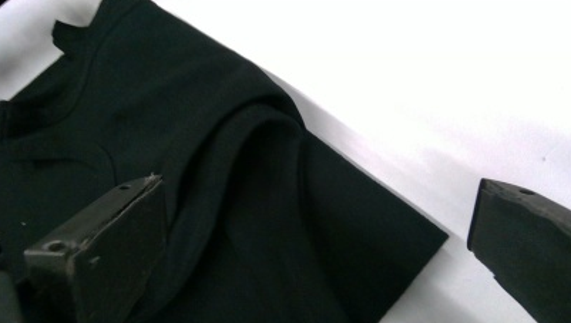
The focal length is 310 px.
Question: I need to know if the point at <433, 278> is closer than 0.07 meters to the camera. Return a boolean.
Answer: False

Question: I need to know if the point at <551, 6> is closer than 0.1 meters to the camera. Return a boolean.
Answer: False

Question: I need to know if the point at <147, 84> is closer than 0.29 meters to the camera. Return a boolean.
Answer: True

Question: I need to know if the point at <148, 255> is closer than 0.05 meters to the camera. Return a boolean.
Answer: False

